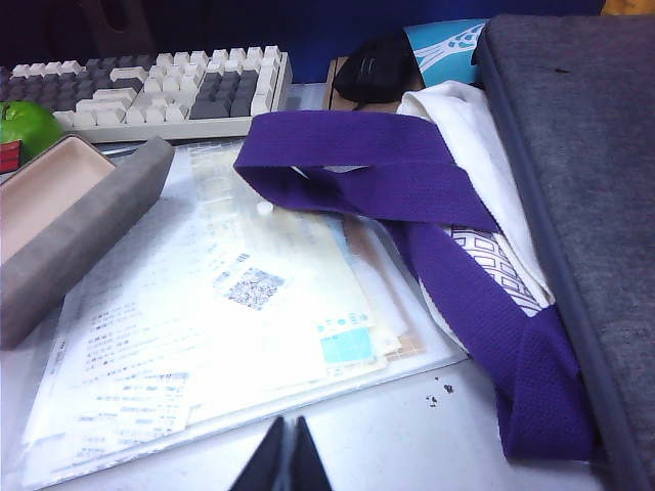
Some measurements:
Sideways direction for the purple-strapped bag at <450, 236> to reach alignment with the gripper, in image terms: left.
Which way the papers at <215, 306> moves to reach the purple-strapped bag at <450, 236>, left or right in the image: right.
